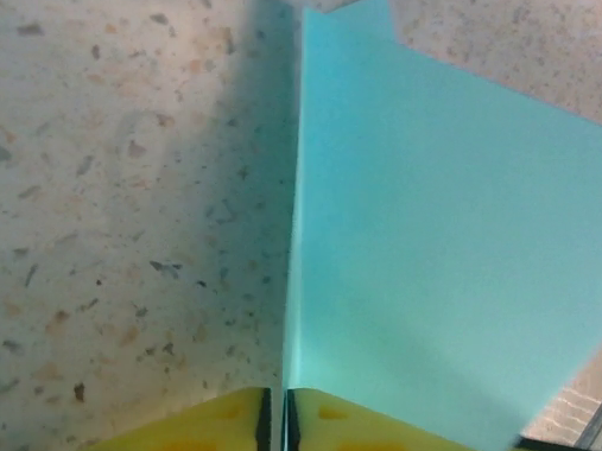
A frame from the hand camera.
1. camera distance: the spot at (x=523, y=48) less than the spot at (x=257, y=202)?
No
2. please estimate depth for the spot at (x=536, y=31)
No need to be exact. Spell it out.
Nineteen centimetres
3. Need depth of the spot at (x=373, y=256) from the camera. No need to be exact. Spell it out.
Ten centimetres
4. How far away does the spot at (x=103, y=233) sit from the point where this was shot? No need to be exact. Spell it out.
Eight centimetres
